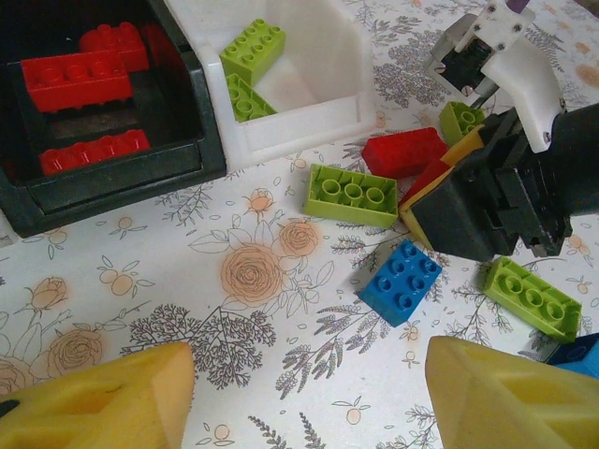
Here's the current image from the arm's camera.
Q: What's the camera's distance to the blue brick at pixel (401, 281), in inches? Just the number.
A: 9.1
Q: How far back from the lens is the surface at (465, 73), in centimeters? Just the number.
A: 18.5
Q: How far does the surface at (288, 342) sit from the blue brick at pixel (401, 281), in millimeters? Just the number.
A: 80
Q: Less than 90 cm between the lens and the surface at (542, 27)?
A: yep
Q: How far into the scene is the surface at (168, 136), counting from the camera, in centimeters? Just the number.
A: 27.1
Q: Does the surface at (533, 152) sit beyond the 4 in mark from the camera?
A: yep
